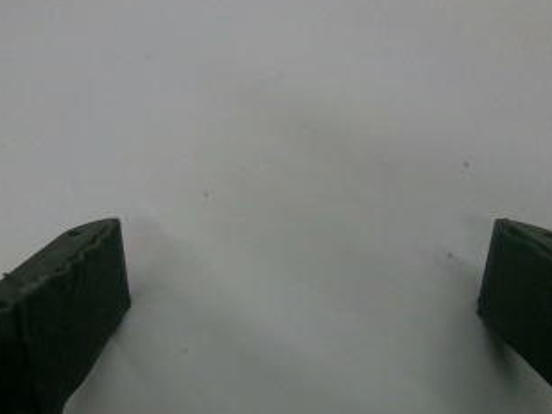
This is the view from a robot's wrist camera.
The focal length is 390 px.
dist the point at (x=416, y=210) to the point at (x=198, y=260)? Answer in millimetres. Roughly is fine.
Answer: 69 millimetres
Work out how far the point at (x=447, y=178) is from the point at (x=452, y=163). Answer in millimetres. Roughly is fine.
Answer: 6 millimetres
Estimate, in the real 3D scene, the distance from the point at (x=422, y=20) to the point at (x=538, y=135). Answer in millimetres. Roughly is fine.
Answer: 62 millimetres
